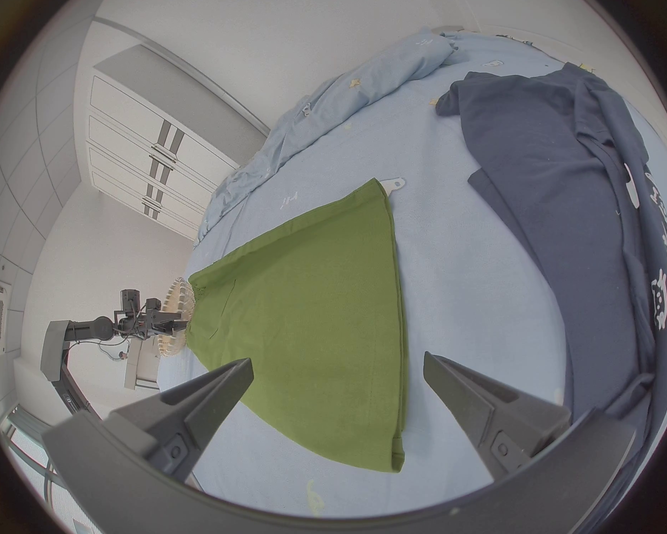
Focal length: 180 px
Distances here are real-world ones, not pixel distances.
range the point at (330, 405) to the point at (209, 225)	109 cm
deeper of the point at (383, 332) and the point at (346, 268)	the point at (346, 268)
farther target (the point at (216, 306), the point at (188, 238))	the point at (188, 238)
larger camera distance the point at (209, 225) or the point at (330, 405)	the point at (209, 225)
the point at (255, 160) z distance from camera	59 cm
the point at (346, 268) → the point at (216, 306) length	29 cm
